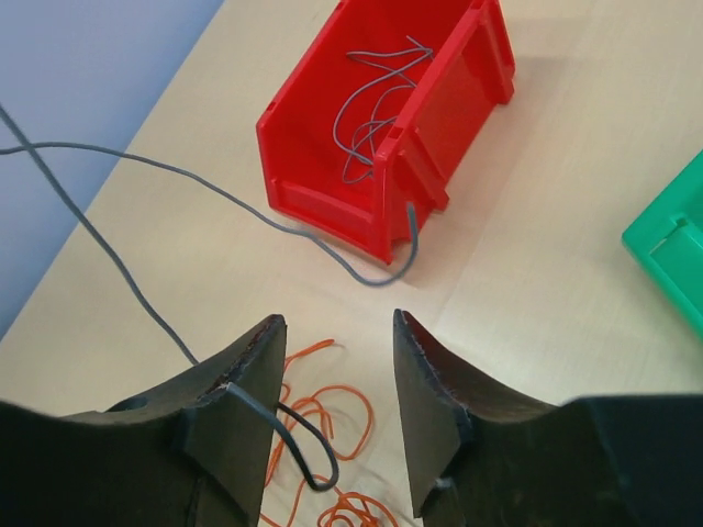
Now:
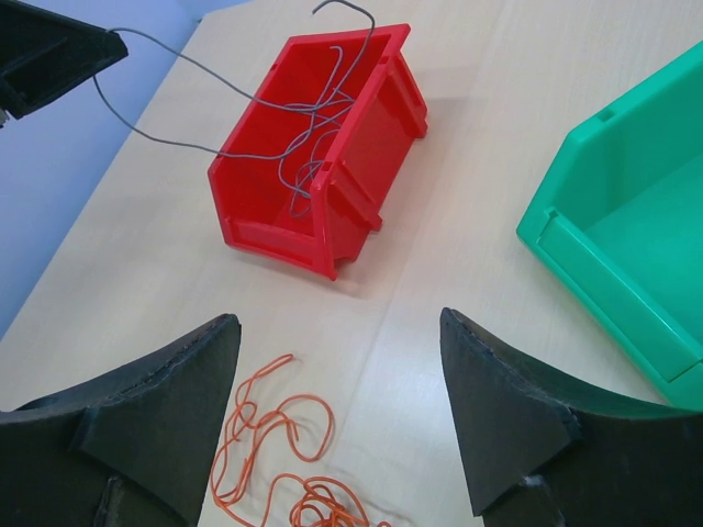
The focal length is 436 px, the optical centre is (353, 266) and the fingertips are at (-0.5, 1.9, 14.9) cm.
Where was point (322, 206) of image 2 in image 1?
[385, 180]
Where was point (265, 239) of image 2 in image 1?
[314, 208]
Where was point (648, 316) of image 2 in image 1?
out of view
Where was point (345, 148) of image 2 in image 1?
[419, 113]
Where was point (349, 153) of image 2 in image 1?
[423, 118]
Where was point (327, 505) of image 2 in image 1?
[361, 518]
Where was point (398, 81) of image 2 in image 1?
[490, 33]
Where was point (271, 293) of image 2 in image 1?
[315, 268]
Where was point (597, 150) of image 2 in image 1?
out of view
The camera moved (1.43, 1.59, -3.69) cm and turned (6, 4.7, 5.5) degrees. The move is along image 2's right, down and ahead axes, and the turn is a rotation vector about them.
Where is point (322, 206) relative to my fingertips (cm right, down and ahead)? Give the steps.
Same point in image 1: (385, 180)
Lens distortion: small
Without the rotation = (385, 180) rotated by (-6, -4.7, -5.5) degrees = (343, 226)
Disparity in x = 343 - 322 = 21 px
Pixels from centre = 343 - 353 = -10 px
Depth = (focal length * move right - pixels from centre * move ahead) / disparity = (436 * 1.43 - (-10) * (-3.69)) / 21 = (623.48 - 36.9) / 21 = 586.58 / 21 = 27.9 cm
Right of the camera = (x - centre x) * depth / focal length = (322 - 353) * 27.9 / 436 = -2.0 cm
Down from the camera = (y - centre y) * depth / focal length = (206 - 266) * 27.9 / 436 = -3.8 cm
From the fingertips = (right, down, depth) - fingertips = (-2.0, -3.8, 27.9) - (-0.5, 1.9, 14.9) = (-1.5, -5.7, 13.0) cm
If I closed now, would that point be between the fingertips? no
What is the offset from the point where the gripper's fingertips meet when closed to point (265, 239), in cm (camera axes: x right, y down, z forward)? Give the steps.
Same point in image 1: (314, 208)
Lens distortion: small
Without the rotation = (314, 208) rotated by (-6, -4.7, -5.5) degrees = (275, 259)
Disparity in y = 259 - 239 = 20 px
Pixels from centre = 259 - 266 = -7 px
Depth = (focal length * move down - pixels from centre * move ahead) / disparity = (436 * 1.59 - (-7) * (-3.69)) / 20 = (693.24 - 25.83) / 20 = 667.41 / 20 = 33.4 cm
Right of the camera = (x - centre x) * depth / focal length = (265 - 353) * 33.4 / 436 = -6.7 cm
Down from the camera = (y - centre y) * depth / focal length = (239 - 266) * 33.4 / 436 = -2.1 cm
From the fingertips = (right, down, depth) - fingertips = (-6.7, -2.1, 33.4) - (-0.5, 1.9, 14.9) = (-6.2, -4.0, 18.5) cm
If I closed now, would that point be between the fingertips? no
